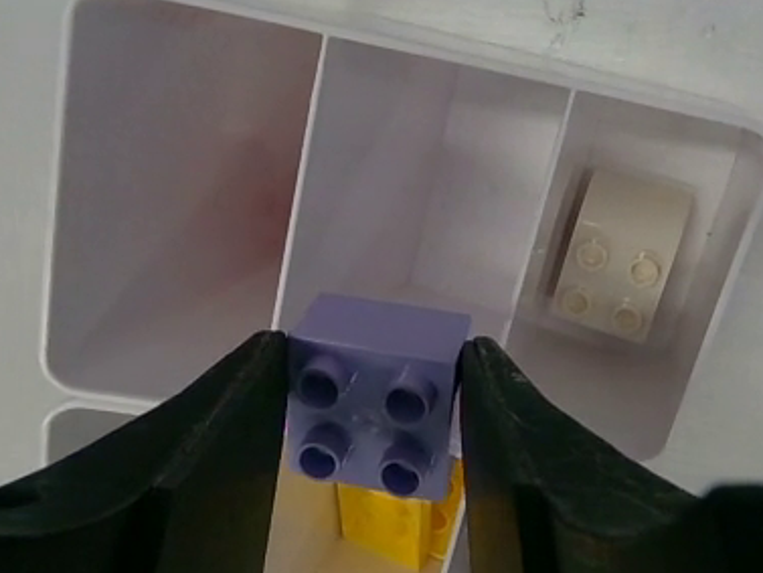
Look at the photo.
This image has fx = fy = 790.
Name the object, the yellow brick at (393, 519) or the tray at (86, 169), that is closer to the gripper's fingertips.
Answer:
The tray
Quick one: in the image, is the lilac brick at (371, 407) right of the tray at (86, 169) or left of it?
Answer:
Right
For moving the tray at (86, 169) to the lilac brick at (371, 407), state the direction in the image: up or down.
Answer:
Down
